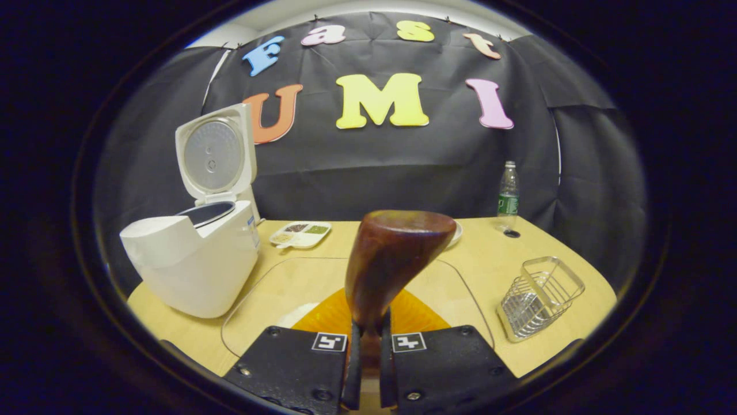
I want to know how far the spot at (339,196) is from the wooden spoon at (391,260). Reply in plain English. distance from the spot at (339,196) to the wooden spoon at (391,260) is roughly 63.6cm
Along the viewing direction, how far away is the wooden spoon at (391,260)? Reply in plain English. From the viewpoint of this photo, the wooden spoon at (391,260) is 6.4cm away.
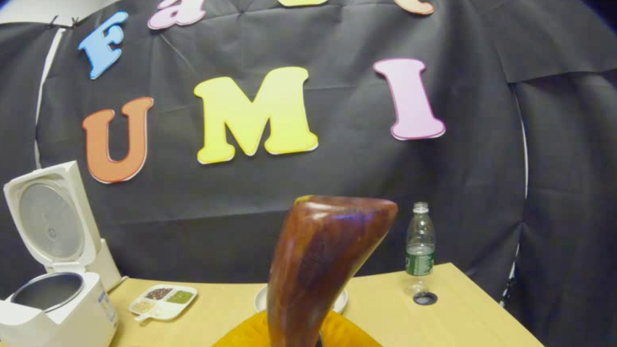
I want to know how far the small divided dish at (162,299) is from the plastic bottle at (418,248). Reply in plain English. distance from the small divided dish at (162,299) to the plastic bottle at (418,248) is roughly 61.0cm
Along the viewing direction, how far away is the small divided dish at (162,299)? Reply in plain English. From the viewpoint of this photo, the small divided dish at (162,299) is 48.5cm away.
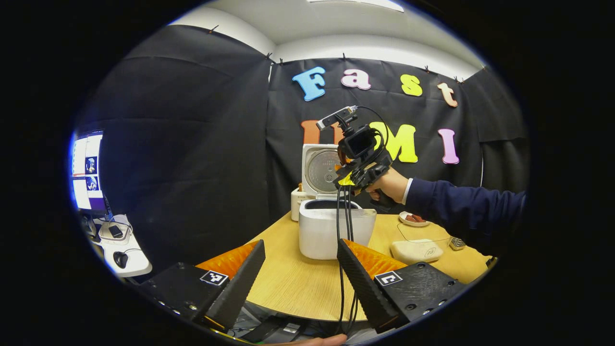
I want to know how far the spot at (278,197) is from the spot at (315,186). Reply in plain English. distance from the spot at (278,197) to the spot at (315,186) is roughly 50.7cm
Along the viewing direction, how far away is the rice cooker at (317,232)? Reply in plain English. From the viewpoint of this photo, the rice cooker at (317,232) is 36.5cm away.
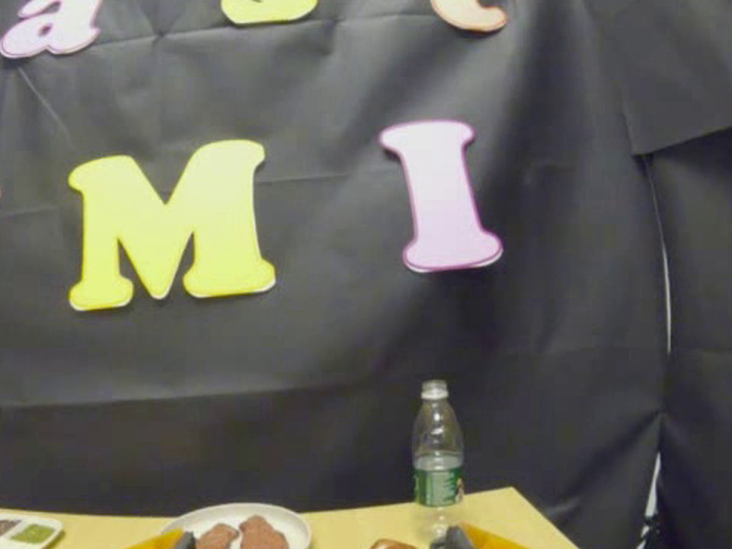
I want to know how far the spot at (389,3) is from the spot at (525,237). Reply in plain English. distance from the spot at (389,3) to the spot at (525,237) is roughly 58.4cm
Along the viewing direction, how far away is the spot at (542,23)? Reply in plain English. From the viewpoint of this photo, the spot at (542,23) is 86.4cm away.
